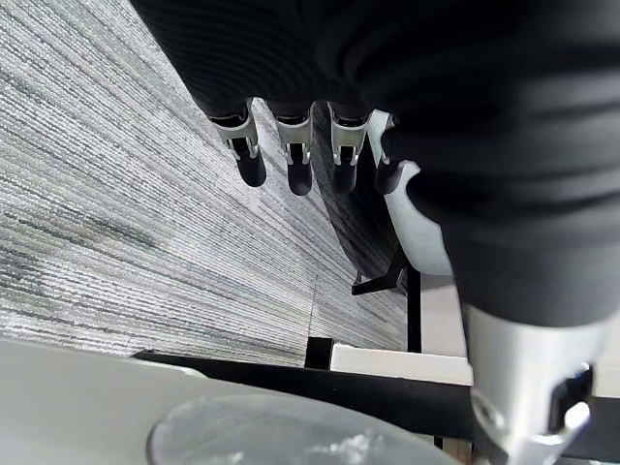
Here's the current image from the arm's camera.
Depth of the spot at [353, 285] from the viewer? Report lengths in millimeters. around 1013 mm
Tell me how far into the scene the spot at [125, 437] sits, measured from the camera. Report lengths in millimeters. around 76 mm
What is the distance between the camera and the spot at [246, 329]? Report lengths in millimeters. around 580 mm
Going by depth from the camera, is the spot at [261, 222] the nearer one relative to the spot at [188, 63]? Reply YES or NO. NO
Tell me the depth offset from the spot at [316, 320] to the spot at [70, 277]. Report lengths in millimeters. around -454 mm
